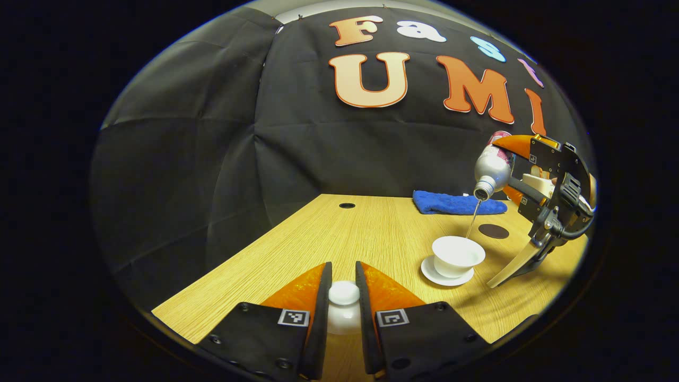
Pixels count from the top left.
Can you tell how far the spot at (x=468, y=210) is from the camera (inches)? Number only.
16.3
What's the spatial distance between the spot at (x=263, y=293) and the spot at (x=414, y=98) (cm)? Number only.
73.3
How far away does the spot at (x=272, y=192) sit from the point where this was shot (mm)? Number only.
671
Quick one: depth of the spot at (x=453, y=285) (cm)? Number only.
16.7
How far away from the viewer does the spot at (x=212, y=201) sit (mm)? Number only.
436
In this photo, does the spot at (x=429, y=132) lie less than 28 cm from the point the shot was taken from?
Nope.
